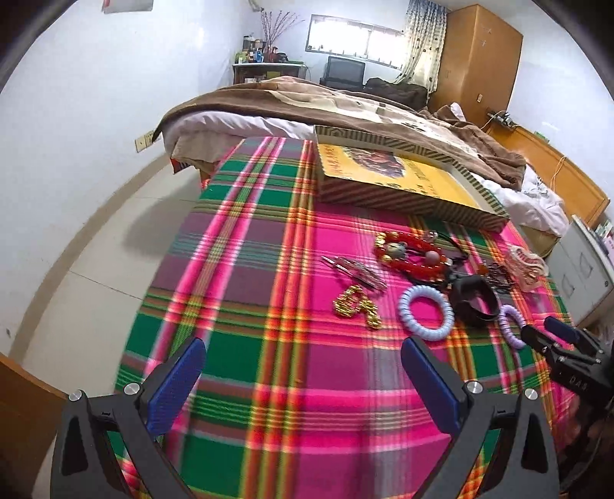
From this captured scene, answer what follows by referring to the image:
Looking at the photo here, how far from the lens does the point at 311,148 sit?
1.275ft

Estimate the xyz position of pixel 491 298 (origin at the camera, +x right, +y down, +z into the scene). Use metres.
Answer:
(0.198, 0.032, 0.190)

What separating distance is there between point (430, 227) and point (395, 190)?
7.1 cm

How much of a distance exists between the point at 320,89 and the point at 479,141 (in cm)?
114.1

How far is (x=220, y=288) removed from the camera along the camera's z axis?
6.91 inches

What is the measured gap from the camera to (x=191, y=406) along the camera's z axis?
114 mm

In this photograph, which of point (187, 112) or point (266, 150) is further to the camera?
point (187, 112)

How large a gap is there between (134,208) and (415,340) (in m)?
1.398

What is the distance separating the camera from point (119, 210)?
39.44 inches

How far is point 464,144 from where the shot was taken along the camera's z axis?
1.157m

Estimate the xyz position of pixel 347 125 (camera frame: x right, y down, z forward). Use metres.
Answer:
(0.142, -0.476, 0.672)

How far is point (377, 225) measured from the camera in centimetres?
25.5

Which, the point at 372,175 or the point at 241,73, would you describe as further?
the point at 241,73

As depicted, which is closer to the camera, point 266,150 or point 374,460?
point 374,460

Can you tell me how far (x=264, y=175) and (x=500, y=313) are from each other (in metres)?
0.334

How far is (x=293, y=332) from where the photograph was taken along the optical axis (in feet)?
0.522

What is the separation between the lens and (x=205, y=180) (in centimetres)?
75.5
